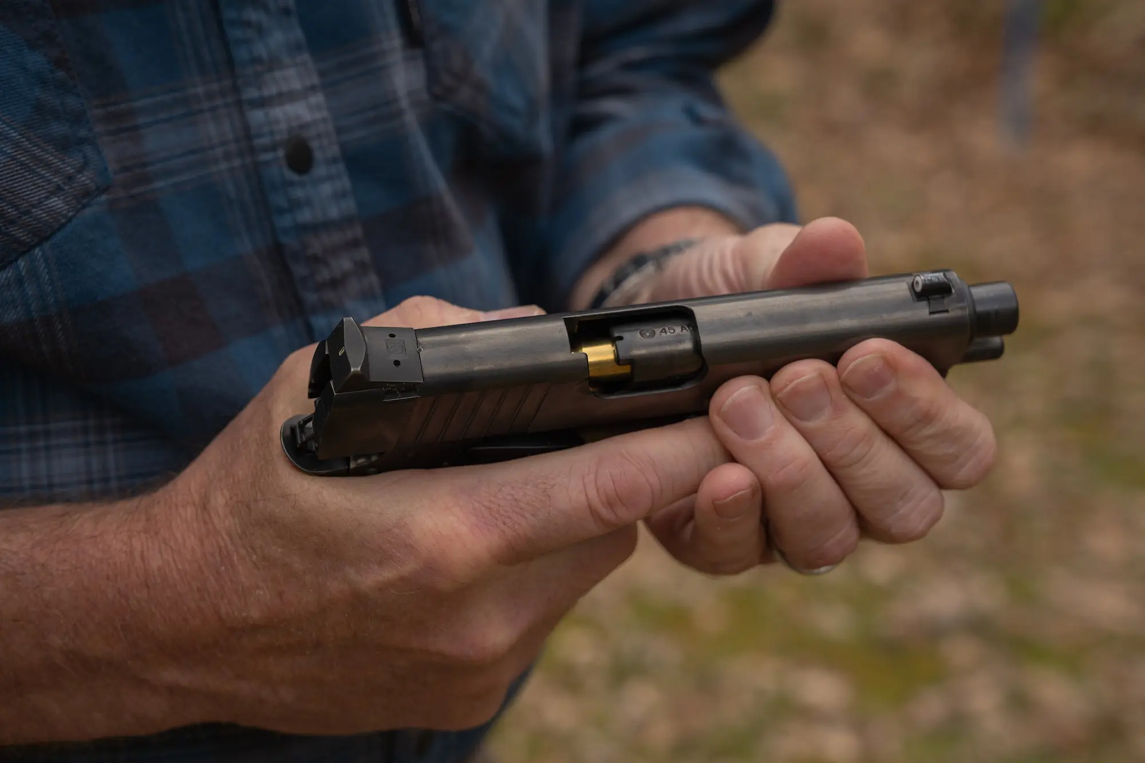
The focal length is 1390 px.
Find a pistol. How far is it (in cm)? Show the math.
Pixel: (607, 368)
Endpoints: (286, 425), (1013, 299)
Apparent size = √((1013 - 286)² + (425 - 299)²) = 738 px
Actual size ≈ 20.5 cm
Depth = focal length × actual size / apparent size = 1390 × 20.5 / 738 = 38.6 cm
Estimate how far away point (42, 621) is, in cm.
38.6
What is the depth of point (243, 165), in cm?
41.3
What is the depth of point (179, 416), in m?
0.413
